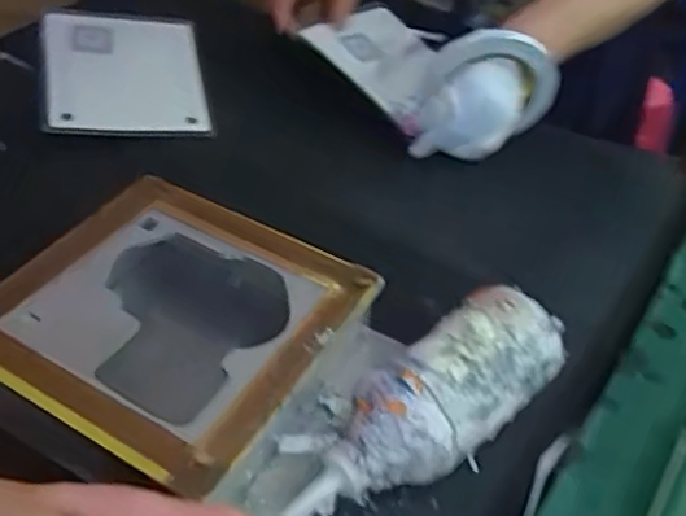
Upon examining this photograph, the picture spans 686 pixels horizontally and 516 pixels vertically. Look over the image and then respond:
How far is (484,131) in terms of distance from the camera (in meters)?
0.637

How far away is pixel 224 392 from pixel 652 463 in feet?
0.858

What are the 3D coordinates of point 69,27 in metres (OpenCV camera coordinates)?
(-0.264, -0.222, 0.688)

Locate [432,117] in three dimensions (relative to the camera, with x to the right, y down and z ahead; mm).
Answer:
(78, -123, 639)

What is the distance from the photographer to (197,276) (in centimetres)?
58.5

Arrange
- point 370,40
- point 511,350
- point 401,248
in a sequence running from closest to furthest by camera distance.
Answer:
point 511,350 → point 401,248 → point 370,40

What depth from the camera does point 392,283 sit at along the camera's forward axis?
574mm

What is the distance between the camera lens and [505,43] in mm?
609

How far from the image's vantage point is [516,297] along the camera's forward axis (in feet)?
1.545

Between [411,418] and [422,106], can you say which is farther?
[422,106]

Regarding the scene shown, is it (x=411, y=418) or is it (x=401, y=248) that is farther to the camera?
(x=401, y=248)

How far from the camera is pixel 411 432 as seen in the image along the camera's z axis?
1.336 feet

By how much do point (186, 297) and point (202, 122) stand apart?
7.34 inches

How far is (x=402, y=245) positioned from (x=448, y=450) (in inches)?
8.75

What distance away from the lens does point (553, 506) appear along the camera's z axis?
1.384 ft

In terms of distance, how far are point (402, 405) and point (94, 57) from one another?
18.34 inches

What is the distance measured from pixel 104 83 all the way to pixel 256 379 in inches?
14.67

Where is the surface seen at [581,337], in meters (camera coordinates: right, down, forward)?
(0.177, 0.059, 0.546)

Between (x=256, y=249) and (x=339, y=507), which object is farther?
(x=256, y=249)

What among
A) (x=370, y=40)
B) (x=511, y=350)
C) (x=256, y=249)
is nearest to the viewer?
(x=511, y=350)

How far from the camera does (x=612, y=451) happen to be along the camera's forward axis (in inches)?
17.67

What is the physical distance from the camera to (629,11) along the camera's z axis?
0.678 m

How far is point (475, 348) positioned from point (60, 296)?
26.5cm
